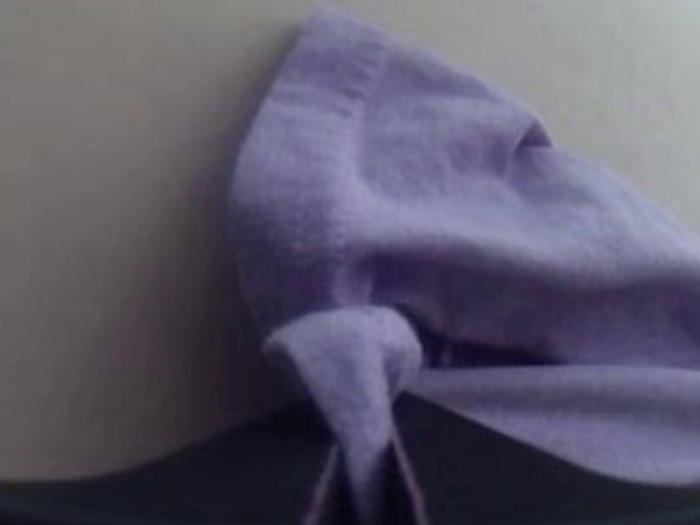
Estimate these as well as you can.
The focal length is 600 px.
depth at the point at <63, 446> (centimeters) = 11.2
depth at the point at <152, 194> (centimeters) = 12.8
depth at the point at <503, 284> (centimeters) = 13.4
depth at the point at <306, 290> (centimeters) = 10.9
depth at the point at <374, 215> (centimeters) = 11.9
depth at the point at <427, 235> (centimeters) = 12.3
